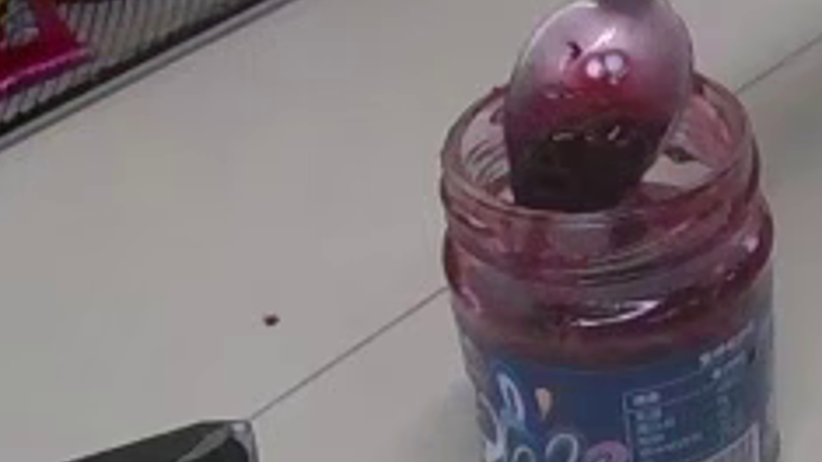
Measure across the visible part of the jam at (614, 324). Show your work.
Physical size ≈ 5.3 cm
Endpoints: (459, 333), (770, 317)
Size in pixels = sqrt((770 - 459)^2 + (333 - 317)^2) = 311 px
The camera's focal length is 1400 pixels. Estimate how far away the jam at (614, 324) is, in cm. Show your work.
Distance = focal length * physical size / size in pixels = 1400 * 5.3 / 311 = 23.9 cm
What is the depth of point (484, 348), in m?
0.234
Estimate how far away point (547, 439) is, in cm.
24.0
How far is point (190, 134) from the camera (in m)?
0.402
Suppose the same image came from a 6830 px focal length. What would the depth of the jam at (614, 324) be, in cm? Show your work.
Distance = focal length * physical size / size in pixels = 6830 * 5.3 / 311 = 116.4 cm
